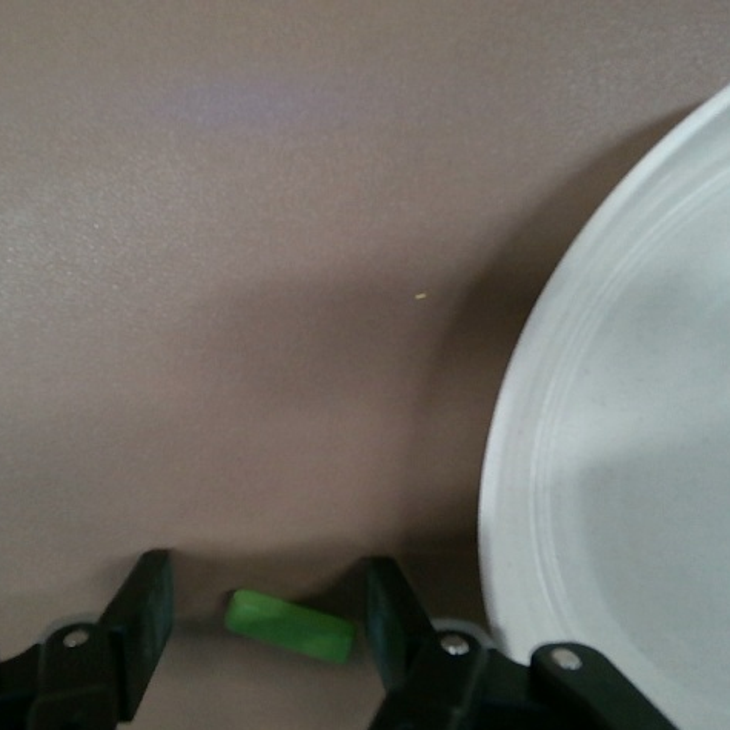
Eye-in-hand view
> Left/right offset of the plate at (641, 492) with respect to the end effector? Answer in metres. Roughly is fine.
0.09 m right
